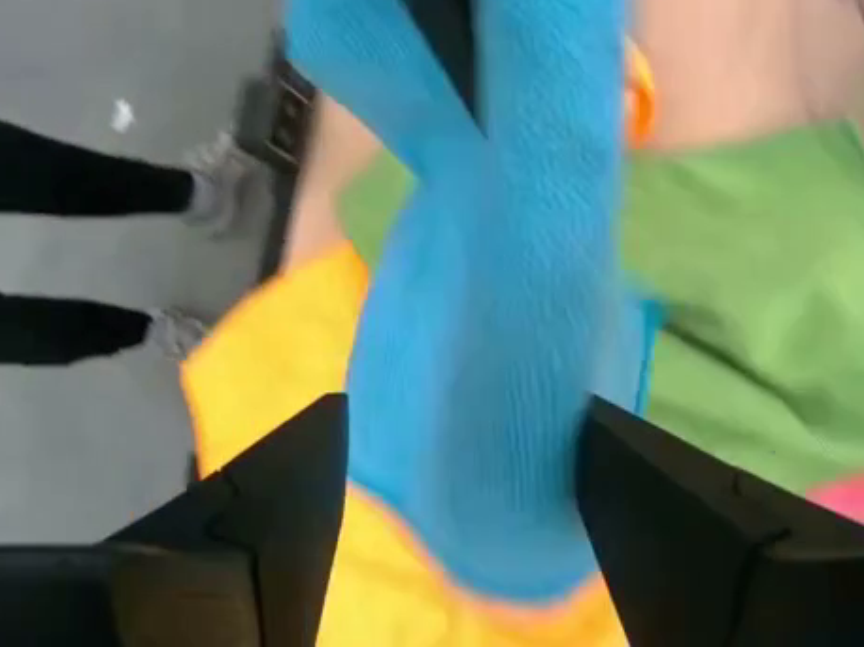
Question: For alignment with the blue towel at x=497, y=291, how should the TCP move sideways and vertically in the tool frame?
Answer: 0.004 meters to the right; 0.023 meters up

